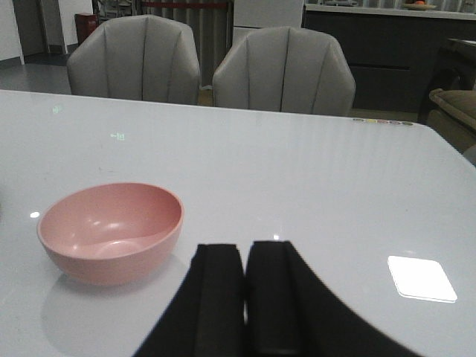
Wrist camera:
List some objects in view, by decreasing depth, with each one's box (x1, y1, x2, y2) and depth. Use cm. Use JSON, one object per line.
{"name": "gray chair", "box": [67, 15, 200, 104], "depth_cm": 138.4}
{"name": "brown cushion", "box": [429, 89, 476, 130], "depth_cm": 138.2}
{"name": "gray chair", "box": [213, 27, 356, 115], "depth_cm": 131.0}
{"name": "pink bowl", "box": [37, 183, 184, 285], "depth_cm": 40.6}

